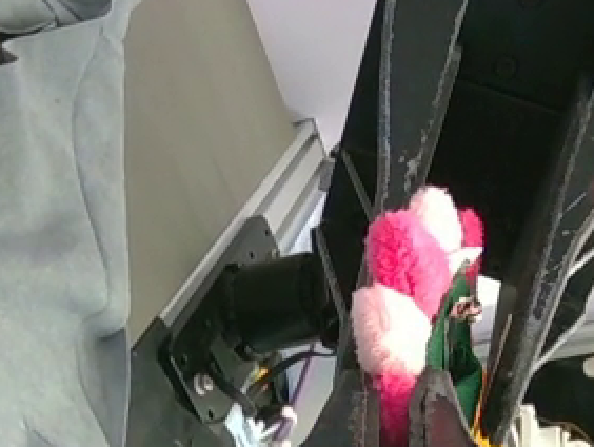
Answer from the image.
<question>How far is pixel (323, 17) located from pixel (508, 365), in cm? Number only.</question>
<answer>65.1</answer>
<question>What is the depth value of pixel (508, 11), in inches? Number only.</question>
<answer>8.0</answer>
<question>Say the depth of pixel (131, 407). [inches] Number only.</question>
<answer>17.8</answer>
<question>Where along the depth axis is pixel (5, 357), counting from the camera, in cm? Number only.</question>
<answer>37.5</answer>
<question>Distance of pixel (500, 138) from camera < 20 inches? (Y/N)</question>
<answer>Y</answer>
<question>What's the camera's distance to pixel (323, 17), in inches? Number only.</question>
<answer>30.4</answer>
